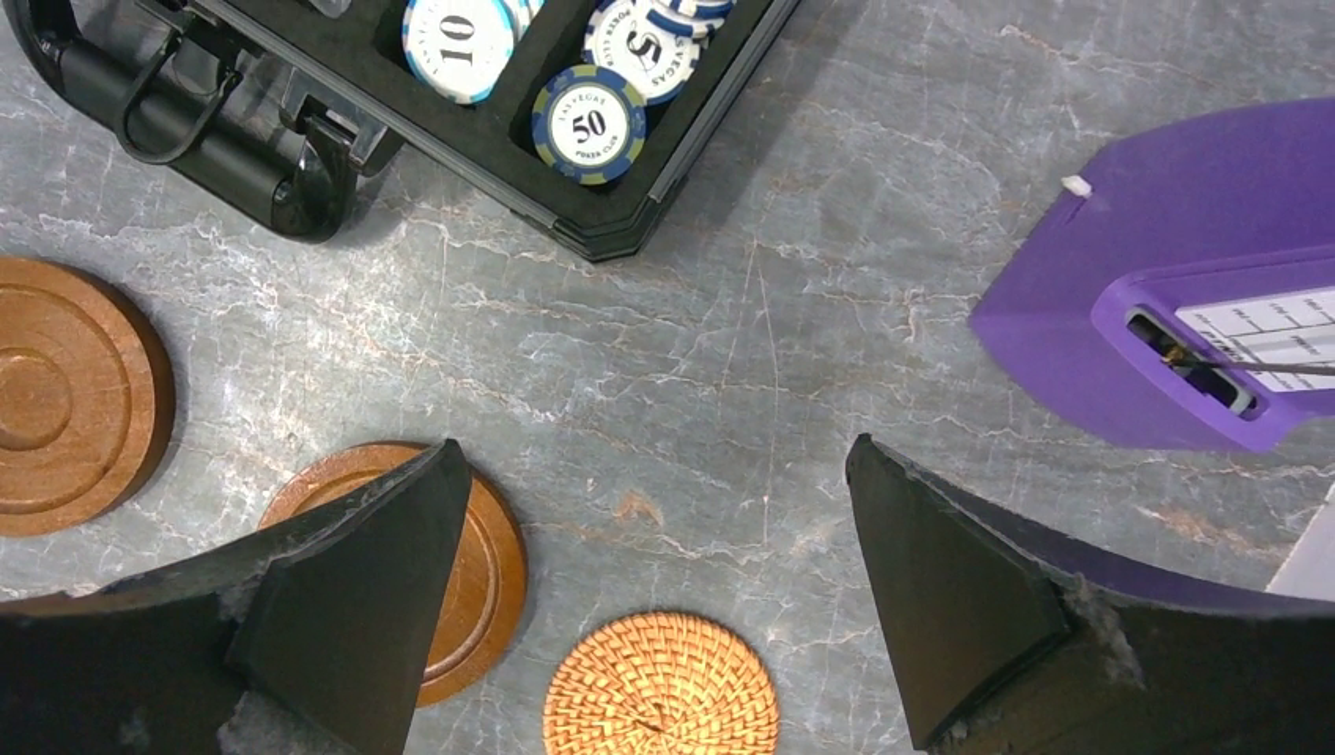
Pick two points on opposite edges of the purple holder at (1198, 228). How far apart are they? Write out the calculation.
Real span ≈ 12.1 cm
Edges: (1152, 131), (1152, 447)
Span in the image = 447 - 131 = 316 px
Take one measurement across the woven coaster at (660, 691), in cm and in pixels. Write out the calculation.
Real span ≈ 9.1 cm
Edges: (553, 684), (770, 684)
Span in the image = 770 - 553 = 217 px
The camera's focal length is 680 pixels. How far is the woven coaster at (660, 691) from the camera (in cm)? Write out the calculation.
Distance from the camera = focal length × real span / span in the image = 680 × 9.1 / 217 = 28.5 cm
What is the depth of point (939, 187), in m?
0.281
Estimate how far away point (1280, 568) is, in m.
0.298
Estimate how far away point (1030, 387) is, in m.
0.283
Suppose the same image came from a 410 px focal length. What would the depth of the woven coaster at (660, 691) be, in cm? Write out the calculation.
Distance from the camera = focal length × real span / span in the image = 410 × 9.1 / 217 = 17.2 cm
